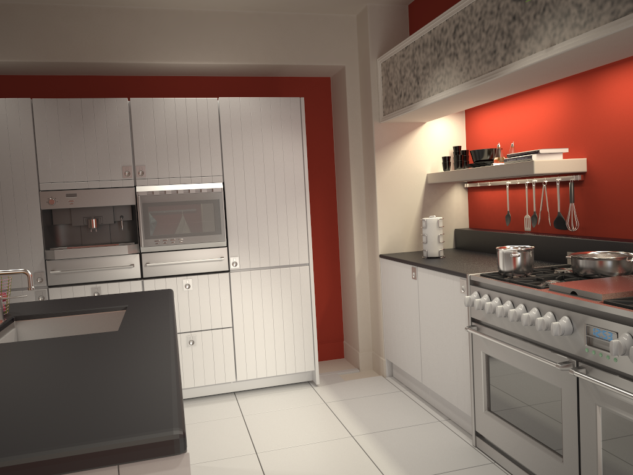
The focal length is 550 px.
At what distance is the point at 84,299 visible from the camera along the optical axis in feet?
9.37

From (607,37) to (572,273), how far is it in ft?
4.20

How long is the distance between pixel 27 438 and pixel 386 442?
255cm

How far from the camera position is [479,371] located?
309cm

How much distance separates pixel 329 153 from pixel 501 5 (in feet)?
7.97

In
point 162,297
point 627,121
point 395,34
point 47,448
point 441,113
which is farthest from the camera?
point 395,34

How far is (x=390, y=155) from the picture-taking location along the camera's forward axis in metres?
4.45

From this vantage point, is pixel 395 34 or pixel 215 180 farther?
pixel 395 34

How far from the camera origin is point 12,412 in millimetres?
1281

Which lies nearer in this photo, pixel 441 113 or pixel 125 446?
pixel 125 446

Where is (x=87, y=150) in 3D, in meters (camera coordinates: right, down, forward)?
(-1.59, -0.58, 3.81)

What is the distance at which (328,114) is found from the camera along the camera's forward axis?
16.5ft

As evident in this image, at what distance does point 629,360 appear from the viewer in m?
2.06

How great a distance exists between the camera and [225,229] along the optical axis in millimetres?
4247

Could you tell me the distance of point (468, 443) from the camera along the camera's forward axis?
325 cm

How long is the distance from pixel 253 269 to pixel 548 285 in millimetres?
2196

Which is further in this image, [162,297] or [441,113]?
[441,113]

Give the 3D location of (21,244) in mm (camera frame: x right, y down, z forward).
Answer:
(-2006, 70, 3733)

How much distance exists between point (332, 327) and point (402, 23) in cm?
272

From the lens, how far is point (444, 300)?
136 inches

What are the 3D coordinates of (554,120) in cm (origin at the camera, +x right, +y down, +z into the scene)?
(155, -74, 356)

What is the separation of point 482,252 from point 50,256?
3.11 metres

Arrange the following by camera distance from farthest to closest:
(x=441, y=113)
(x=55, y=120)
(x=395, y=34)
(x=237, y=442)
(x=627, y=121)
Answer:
(x=395, y=34) > (x=441, y=113) > (x=55, y=120) > (x=237, y=442) > (x=627, y=121)
